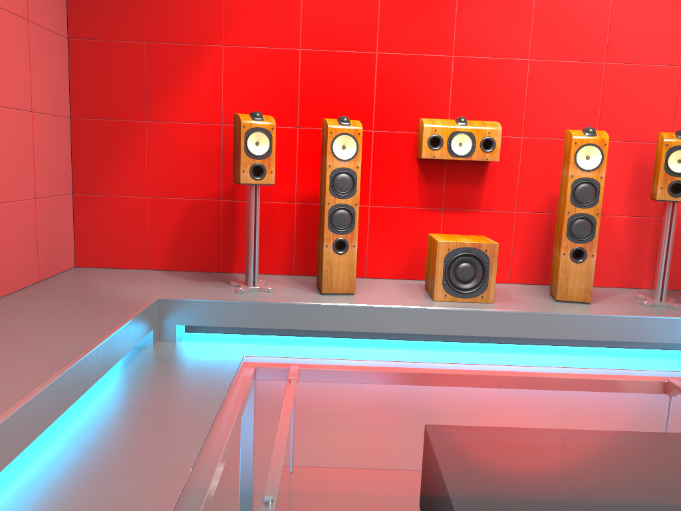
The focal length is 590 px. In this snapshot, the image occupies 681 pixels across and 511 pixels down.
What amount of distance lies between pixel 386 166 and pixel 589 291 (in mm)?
1499

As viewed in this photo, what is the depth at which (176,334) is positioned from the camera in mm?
3319

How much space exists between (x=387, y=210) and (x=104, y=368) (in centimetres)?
214

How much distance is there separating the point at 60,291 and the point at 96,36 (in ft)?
5.50

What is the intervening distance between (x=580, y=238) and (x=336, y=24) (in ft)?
6.66

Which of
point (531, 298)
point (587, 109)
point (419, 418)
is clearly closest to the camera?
point (419, 418)

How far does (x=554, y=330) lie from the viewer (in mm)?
3333

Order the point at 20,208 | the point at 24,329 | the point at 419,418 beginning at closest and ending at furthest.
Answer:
the point at 419,418 < the point at 24,329 < the point at 20,208

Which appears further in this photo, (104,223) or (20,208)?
(104,223)

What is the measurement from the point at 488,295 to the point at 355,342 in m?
0.83

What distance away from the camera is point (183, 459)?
6.73 feet

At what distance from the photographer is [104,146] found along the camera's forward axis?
392 centimetres

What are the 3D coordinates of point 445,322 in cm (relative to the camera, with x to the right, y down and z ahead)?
(59, 38, 332)

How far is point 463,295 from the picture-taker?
11.4 ft

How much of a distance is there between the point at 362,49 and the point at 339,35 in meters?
0.17

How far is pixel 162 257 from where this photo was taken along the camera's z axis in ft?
13.3

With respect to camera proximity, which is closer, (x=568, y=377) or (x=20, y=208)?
(x=568, y=377)

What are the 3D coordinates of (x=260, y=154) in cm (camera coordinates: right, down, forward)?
(-46, -59, 340)

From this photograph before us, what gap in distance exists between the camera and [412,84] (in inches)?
153

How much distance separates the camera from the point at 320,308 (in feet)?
10.8

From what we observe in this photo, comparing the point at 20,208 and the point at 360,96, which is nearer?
the point at 20,208

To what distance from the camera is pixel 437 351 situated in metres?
3.35

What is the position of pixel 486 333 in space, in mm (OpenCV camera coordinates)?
(825, 442, 3332)
